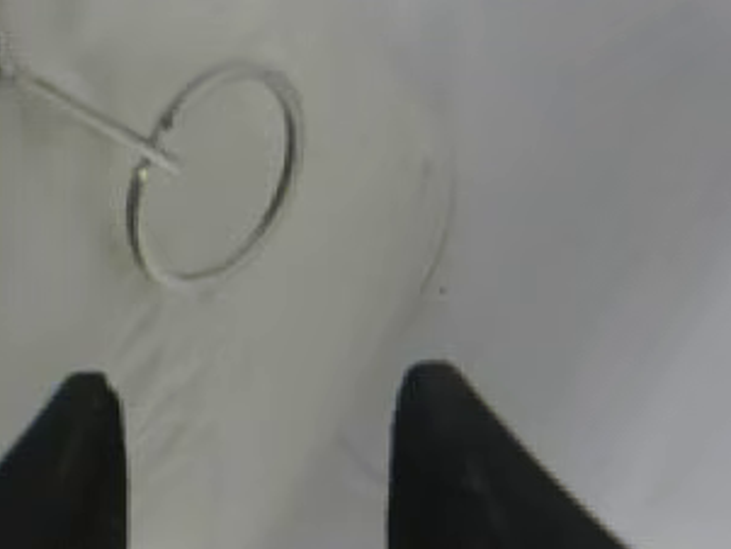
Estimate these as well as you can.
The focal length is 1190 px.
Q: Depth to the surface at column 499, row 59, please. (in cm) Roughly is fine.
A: 21 centimetres.
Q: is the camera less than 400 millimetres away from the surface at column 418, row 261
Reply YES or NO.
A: YES.
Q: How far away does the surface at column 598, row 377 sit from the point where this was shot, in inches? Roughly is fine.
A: 7 inches.
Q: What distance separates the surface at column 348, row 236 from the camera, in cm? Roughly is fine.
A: 20 centimetres.
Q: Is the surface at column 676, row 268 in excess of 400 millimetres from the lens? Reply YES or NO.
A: NO.
